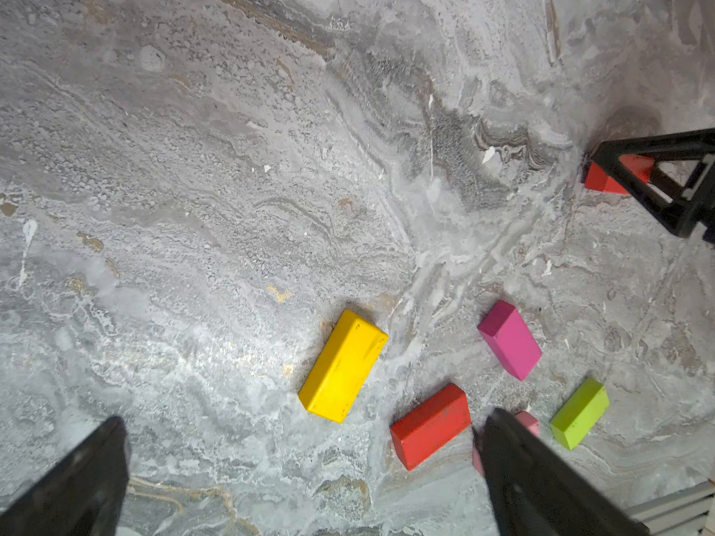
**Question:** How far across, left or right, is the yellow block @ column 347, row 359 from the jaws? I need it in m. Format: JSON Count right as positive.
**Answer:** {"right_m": 0.024}

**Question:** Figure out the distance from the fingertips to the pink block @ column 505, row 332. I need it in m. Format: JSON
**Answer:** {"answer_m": 0.231}

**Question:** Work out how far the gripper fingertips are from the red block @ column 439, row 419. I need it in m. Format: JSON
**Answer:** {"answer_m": 0.210}

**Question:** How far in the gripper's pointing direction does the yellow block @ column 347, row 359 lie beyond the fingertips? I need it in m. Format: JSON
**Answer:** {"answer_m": 0.099}

